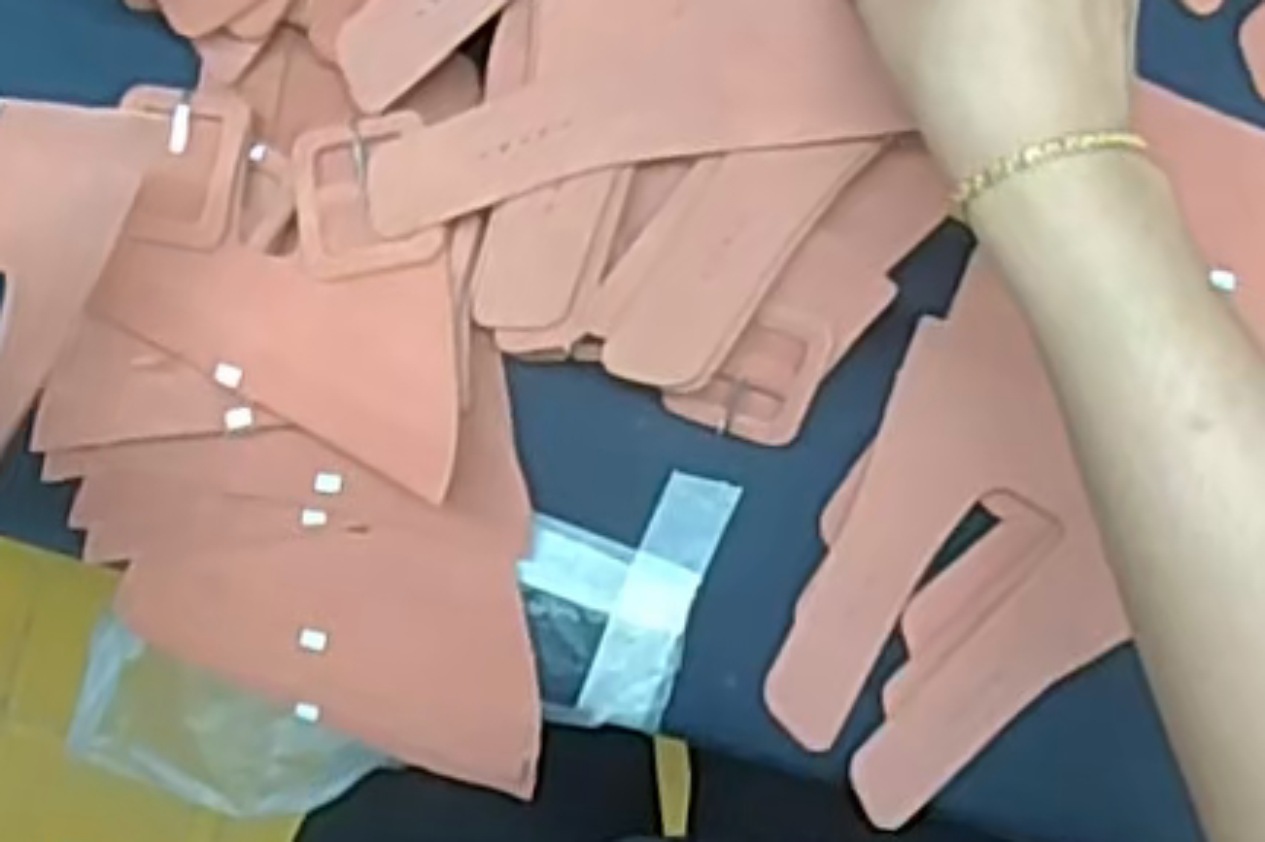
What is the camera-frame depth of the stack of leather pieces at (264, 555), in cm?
54.2
